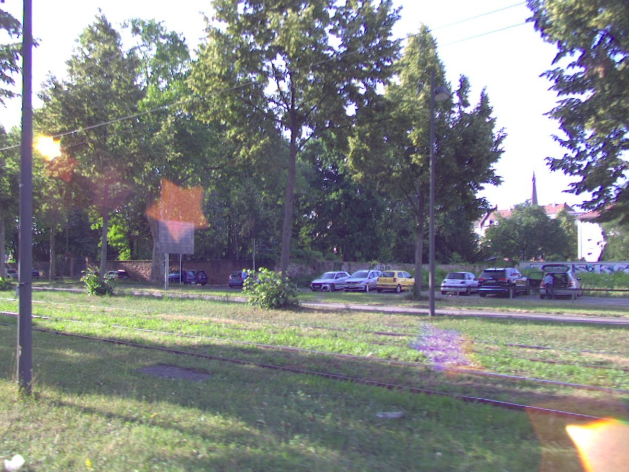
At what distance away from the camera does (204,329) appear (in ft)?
37.2

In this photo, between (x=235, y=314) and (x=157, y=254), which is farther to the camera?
(x=157, y=254)

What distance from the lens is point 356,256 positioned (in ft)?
221

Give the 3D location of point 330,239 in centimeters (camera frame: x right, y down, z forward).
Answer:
(189, 43, 6898)

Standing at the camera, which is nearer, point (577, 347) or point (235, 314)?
point (577, 347)

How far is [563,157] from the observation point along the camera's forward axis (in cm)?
2306

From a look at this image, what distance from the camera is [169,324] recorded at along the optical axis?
1275 centimetres

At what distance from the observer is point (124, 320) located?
1284cm

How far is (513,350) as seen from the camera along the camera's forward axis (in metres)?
9.35

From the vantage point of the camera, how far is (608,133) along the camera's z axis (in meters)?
20.4

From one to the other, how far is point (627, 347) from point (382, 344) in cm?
422

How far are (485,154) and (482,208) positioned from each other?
356cm

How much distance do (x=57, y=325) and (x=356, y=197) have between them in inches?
2291

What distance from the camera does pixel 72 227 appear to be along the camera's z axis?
7214 cm

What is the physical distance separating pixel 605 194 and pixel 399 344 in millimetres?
17159

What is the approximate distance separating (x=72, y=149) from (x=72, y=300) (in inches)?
250

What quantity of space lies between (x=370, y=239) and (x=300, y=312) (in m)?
56.0

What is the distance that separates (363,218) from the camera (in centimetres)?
7198

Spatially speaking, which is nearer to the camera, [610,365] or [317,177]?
[610,365]

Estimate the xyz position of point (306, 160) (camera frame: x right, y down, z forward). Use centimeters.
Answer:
(-29, -237, 1704)

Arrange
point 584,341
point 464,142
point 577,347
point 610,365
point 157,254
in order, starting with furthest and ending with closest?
point 157,254 → point 464,142 → point 584,341 → point 577,347 → point 610,365

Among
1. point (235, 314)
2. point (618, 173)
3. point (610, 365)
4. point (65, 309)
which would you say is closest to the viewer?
point (610, 365)

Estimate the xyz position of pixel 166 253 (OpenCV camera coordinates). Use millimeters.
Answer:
(-9624, 1110, 32843)
